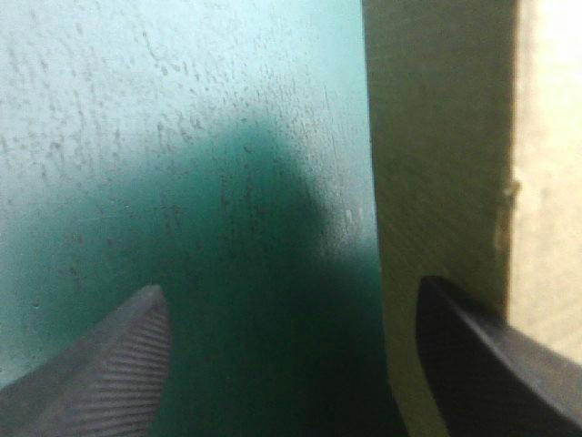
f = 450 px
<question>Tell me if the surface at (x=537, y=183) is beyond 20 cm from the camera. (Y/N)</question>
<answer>N</answer>
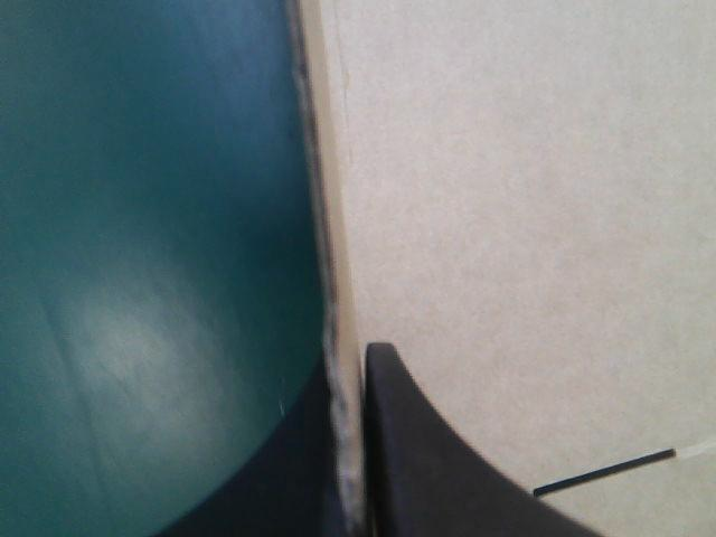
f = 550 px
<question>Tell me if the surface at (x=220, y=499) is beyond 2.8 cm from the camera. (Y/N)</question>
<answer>Y</answer>
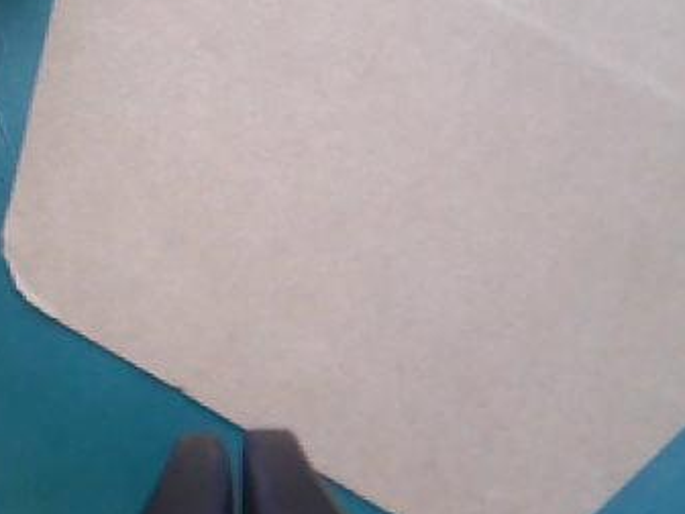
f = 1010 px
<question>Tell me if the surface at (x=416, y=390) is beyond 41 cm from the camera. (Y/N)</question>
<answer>N</answer>
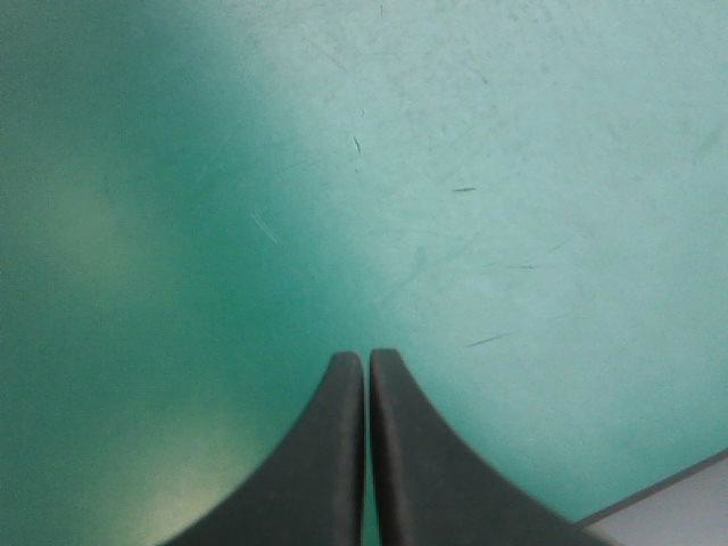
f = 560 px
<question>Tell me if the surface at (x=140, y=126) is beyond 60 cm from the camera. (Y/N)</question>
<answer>N</answer>
